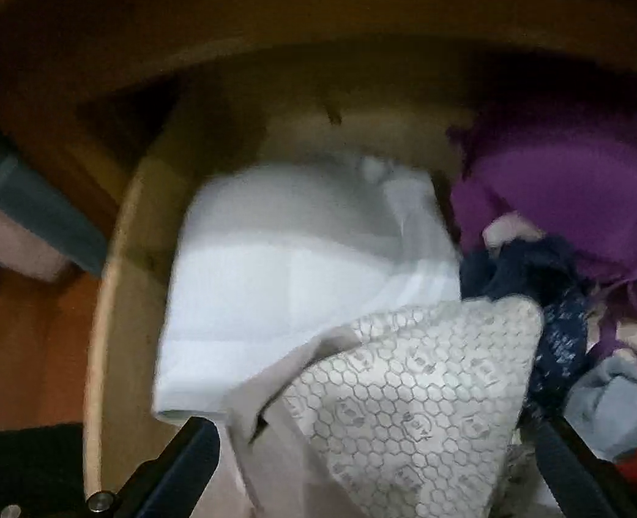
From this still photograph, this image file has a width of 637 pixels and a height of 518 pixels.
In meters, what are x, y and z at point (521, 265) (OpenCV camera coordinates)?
(0.118, 0.001, 0.198)

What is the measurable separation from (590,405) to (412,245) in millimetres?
151

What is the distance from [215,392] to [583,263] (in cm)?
23.5

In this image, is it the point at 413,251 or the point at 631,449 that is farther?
the point at 413,251

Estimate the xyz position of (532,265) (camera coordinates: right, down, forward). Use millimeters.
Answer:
(124, 1, 196)

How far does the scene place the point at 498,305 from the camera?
0.175 m

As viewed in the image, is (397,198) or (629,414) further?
(397,198)

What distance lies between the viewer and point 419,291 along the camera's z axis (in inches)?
8.51

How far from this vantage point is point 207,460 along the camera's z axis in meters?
0.099

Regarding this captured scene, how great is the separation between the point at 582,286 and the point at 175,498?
9.31 inches

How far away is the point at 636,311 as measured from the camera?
0.576 feet

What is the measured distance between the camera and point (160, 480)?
0.076 meters

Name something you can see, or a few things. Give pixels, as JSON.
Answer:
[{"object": "open drawer", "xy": [102, 361]}, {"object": "honeycomb-patterned underwear", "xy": [417, 404]}]

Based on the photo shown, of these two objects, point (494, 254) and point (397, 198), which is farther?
point (397, 198)

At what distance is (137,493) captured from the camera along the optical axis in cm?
7.0

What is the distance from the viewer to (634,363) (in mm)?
159

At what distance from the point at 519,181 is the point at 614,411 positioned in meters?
0.154

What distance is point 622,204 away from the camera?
18.7cm
